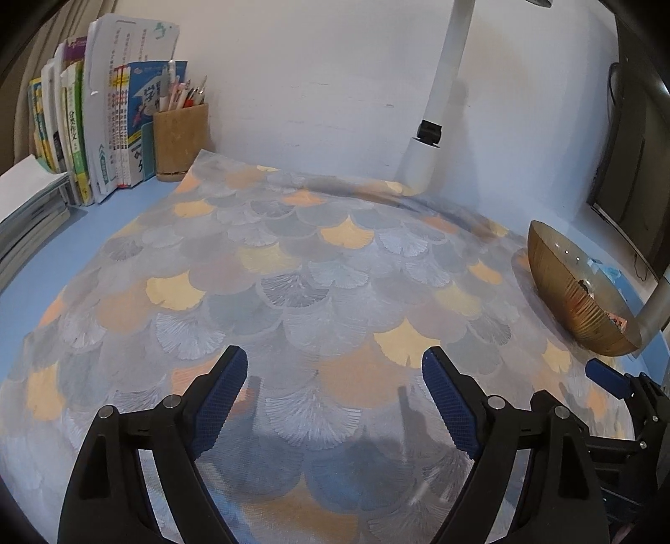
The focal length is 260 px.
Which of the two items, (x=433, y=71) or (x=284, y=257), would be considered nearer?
(x=284, y=257)

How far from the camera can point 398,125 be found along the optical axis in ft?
1.159

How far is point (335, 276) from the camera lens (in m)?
0.229

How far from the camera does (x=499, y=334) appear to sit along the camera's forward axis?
0.210m

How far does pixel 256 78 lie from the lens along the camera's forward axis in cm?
31.6

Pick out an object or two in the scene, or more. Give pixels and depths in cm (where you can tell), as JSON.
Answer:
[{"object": "grey cylinder", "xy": [655, 310]}, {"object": "brown pen holder", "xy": [180, 142], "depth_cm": 30.4}]

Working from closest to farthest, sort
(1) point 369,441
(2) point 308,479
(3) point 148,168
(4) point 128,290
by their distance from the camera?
1. (2) point 308,479
2. (1) point 369,441
3. (4) point 128,290
4. (3) point 148,168

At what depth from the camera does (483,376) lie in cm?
17.0

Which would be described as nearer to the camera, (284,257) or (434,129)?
(284,257)

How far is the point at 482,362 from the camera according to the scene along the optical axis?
7.14 inches

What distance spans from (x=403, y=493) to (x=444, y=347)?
12.0cm

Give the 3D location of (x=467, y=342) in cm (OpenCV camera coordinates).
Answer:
(11.7, 5.4, 19.6)

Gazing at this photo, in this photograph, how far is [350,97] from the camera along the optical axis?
0.333 metres

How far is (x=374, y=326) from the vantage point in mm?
193

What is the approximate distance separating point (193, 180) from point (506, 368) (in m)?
0.450

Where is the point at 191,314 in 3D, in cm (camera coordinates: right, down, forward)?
(-10.1, 2.4, 16.6)

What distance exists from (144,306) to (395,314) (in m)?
0.202

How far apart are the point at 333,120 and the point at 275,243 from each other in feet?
0.837
